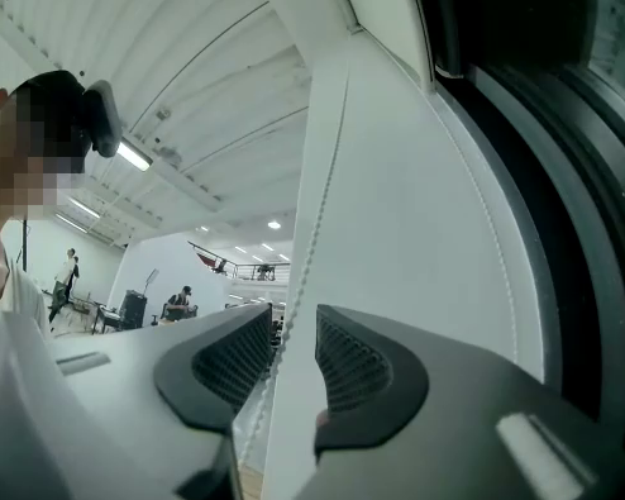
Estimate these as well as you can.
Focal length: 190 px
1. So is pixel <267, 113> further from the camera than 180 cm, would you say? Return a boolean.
False
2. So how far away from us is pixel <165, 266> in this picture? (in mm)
3367 mm
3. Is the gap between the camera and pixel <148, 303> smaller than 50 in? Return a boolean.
False
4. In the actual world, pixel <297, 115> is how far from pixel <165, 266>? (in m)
3.965 m
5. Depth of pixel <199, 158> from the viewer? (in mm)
1462 mm
